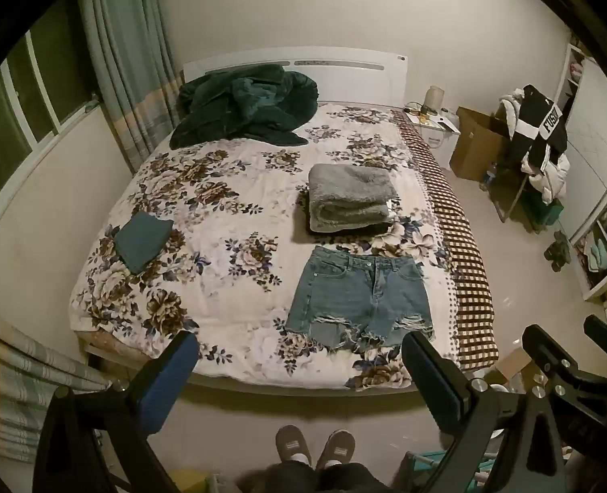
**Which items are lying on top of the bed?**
There is a pair of shorts, a folded grey fluffy item, a small folded teal cloth and a rumpled dark green heap of fabric.

**Of the folded grey fluffy blanket at (351,198) and the floral bedspread at (233,196), is the latter farther from the camera? Answer in JSON.**
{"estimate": true}

**Say the depth of the small folded teal cloth at (142,240). Give it in m. A rough figure will do. Answer in JSON.**
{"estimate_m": 0.93}

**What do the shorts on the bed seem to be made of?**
They seem to be made of denim.

**How much further away from here is the point at (407,95) than the point at (383,217), in m? A rough figure will do. Answer in JSON.**
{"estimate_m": 0.91}

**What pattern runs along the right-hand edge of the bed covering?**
Brown and white checks

**the depth at the spot at (458,244), in m? A rough figure will do. Answer in JSON.**
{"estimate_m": 0.91}

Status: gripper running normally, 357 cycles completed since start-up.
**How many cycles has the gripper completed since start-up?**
The gripper has completed 357 cycles since start-up.

